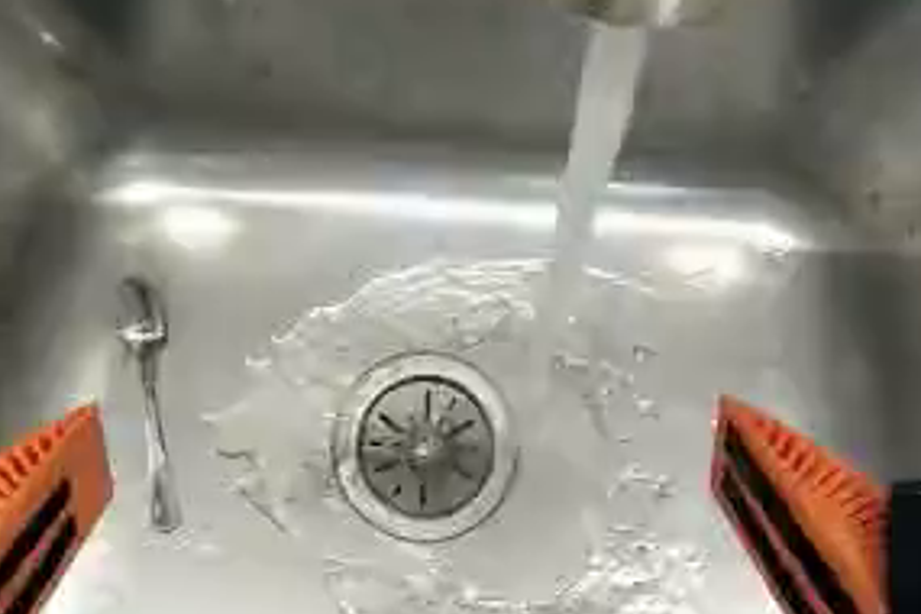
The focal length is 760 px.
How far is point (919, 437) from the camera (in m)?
0.36
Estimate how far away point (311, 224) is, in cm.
47.5
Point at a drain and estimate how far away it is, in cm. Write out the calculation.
Position in the image: (421, 437)
Endpoints: (399, 356), (444, 538)
Size in the image = √((444 − 399)² + (538 − 356)²) = 187 px
Real size ≈ 10.8 cm
Depth = focal length × real size / size in the image = 760 × 10.8 / 187 = 43.9 cm
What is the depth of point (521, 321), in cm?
45.8
